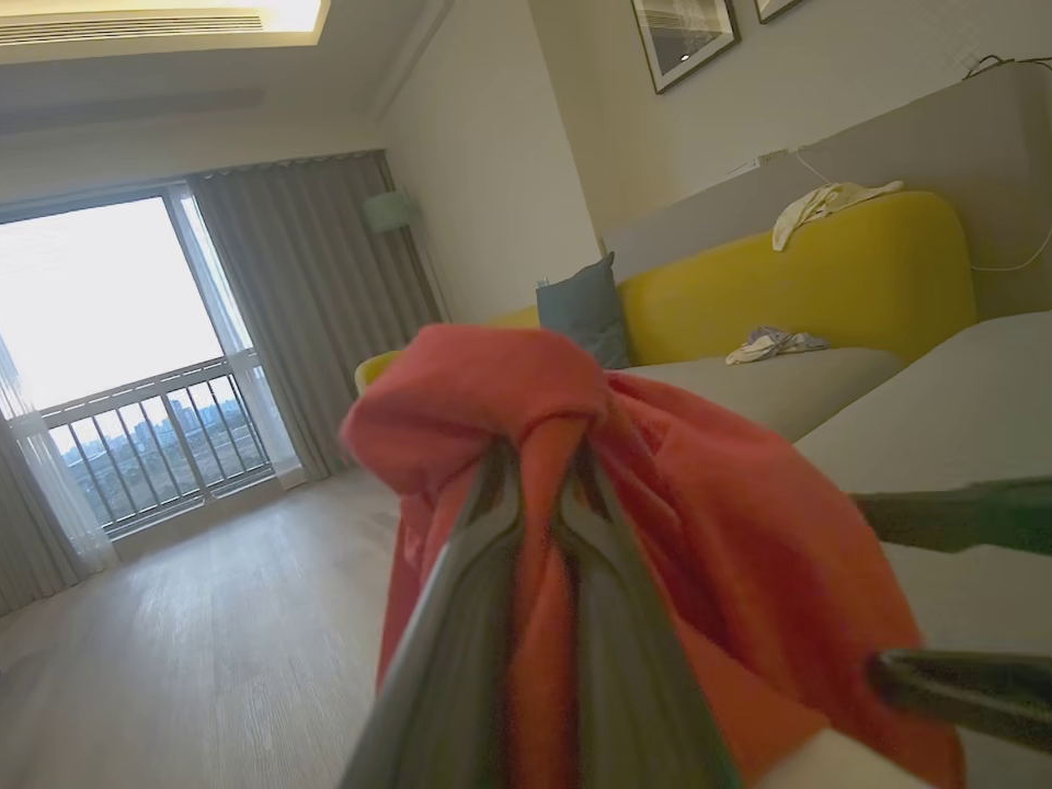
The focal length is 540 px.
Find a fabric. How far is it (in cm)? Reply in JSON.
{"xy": [327, 281], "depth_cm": 353.7}
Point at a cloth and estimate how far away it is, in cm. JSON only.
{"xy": [828, 198], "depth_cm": 139.9}
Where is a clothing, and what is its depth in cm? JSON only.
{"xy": [770, 341], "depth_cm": 136.0}
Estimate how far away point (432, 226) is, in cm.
364.9
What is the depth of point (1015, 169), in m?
1.157
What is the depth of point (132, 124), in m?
2.955
